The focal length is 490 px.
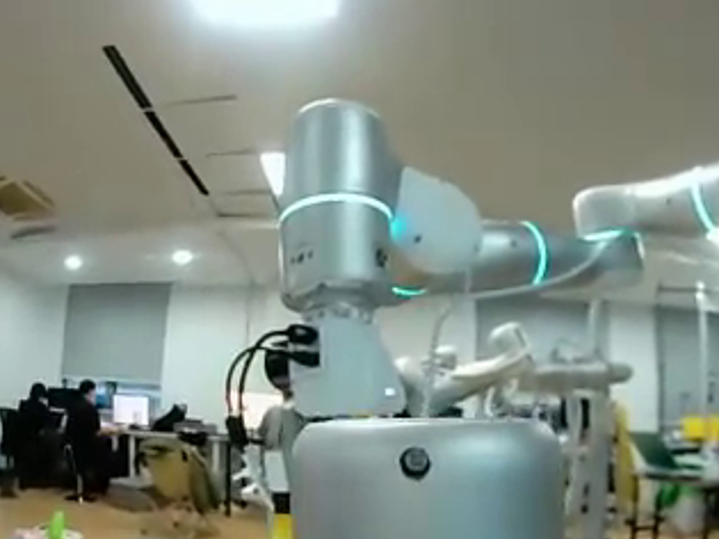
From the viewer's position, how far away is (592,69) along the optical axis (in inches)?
81.79

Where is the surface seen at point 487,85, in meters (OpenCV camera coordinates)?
(0.625, -0.994, 2.369)

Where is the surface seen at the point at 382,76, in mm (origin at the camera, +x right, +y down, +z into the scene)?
(85, -1014, 2391)

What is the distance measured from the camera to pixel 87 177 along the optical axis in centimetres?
327.4

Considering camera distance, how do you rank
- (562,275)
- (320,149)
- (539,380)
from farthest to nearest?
1. (539,380)
2. (562,275)
3. (320,149)

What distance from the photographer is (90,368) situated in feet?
16.22

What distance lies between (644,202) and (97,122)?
302.9 cm

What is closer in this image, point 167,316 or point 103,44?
point 103,44

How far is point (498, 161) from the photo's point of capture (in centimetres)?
305.0

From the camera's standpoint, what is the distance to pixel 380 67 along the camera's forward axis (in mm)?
2320

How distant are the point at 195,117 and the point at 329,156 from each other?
2644 mm

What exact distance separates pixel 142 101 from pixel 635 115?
2768 millimetres

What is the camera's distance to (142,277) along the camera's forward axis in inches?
207.41

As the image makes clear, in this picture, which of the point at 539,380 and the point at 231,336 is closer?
the point at 539,380

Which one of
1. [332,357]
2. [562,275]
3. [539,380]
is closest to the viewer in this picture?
[332,357]

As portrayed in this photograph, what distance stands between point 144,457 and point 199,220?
2032 millimetres

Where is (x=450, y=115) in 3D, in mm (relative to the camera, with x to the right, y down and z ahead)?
(490, -904, 2668)

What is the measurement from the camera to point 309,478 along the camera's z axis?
7.5 centimetres

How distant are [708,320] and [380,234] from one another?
4.91 metres

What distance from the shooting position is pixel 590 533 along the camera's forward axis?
1.72m

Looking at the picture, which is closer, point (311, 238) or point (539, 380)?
point (311, 238)

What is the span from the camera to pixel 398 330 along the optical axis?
4859 millimetres

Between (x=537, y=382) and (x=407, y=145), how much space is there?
70.14 inches
